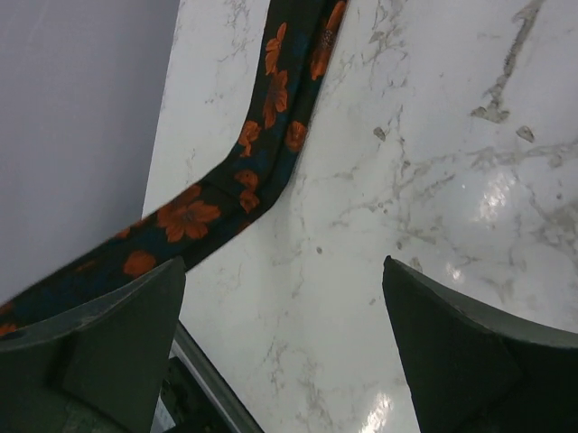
### how far forward along the gripper's axis is the fabric at pixel 241,188 relative to the finger tips
(in cm) Answer in JSON.
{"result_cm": 12}

### Determine if the fabric at pixel 241,188 is positioned left of the end effector. Answer in JSON.
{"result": true}

